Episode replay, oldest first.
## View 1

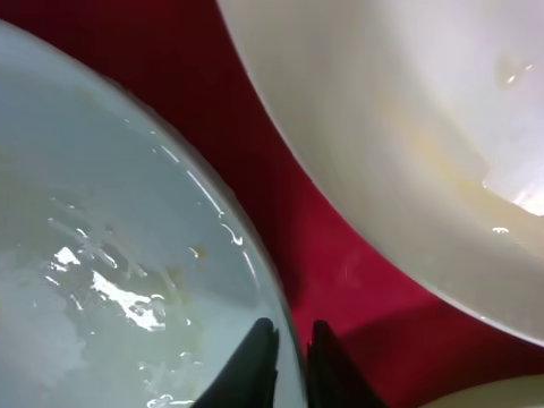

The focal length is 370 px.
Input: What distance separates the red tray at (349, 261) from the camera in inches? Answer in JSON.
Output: {"value_in": 3.8}
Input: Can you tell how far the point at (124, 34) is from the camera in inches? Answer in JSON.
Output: {"value_in": 3.5}
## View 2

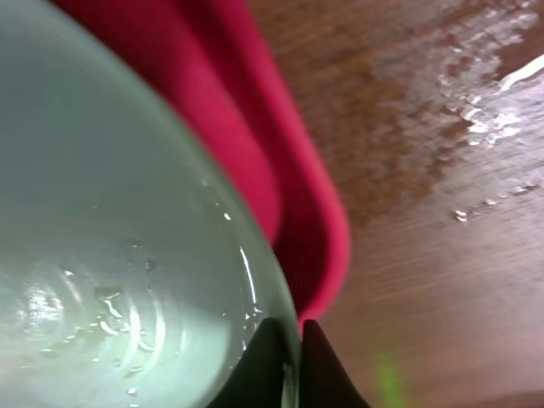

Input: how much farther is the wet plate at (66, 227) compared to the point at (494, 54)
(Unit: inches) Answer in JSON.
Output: {"value_in": 1.0}
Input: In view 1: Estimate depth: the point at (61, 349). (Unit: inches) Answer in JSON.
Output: {"value_in": 5.2}
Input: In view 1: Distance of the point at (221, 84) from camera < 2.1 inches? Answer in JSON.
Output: {"value": false}
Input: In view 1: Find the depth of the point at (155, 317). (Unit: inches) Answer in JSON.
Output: {"value_in": 4.5}
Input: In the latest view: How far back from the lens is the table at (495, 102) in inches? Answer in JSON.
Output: {"value_in": 3.1}
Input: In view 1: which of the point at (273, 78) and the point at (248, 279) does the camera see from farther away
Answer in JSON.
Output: {"value": "point at (248, 279)"}
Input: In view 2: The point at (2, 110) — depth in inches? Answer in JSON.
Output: {"value_in": 3.2}
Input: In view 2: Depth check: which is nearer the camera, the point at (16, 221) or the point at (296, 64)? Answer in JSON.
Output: {"value": "point at (296, 64)"}
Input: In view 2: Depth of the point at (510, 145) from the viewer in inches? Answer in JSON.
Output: {"value_in": 3.4}
